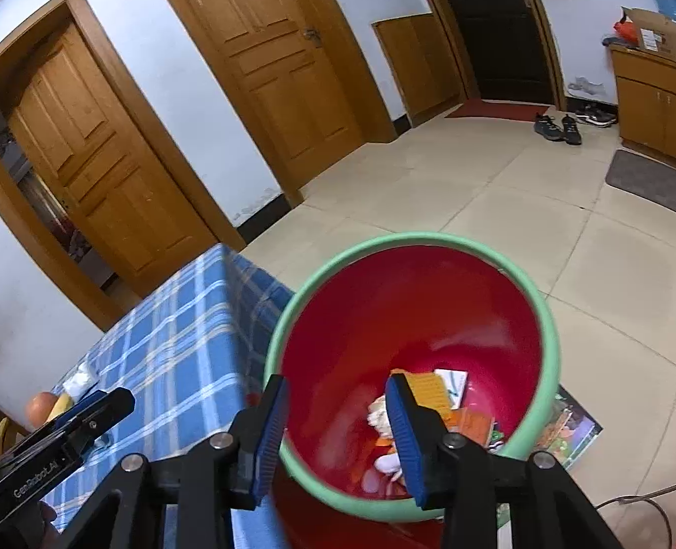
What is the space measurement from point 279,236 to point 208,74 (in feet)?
3.288

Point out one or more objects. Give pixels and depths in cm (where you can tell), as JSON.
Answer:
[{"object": "grey rug", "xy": [674, 191]}, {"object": "cardboard box", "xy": [659, 36]}, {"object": "green-rimmed red plastic bin", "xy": [550, 352], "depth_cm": 15.4}]

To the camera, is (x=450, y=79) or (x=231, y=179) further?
(x=450, y=79)

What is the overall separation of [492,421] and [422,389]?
103 mm

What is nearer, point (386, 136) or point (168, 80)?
point (168, 80)

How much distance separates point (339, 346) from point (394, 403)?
0.798ft

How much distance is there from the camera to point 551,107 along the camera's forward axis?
1687 millimetres

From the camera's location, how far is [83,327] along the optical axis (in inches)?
50.52

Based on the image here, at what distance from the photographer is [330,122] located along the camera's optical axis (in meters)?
2.034

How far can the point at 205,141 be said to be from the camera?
1412mm

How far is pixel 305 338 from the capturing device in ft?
1.002

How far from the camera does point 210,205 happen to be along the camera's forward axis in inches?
60.83

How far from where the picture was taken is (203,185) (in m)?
1.487

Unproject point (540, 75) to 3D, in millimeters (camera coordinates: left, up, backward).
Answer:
(-1507, 1547, -1605)

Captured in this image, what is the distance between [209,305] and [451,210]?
44.07 inches

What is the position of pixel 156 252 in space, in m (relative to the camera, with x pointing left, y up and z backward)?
(1.179, 0.169, -1.775)

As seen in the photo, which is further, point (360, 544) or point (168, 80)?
point (168, 80)

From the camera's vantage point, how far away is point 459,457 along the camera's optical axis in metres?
0.064
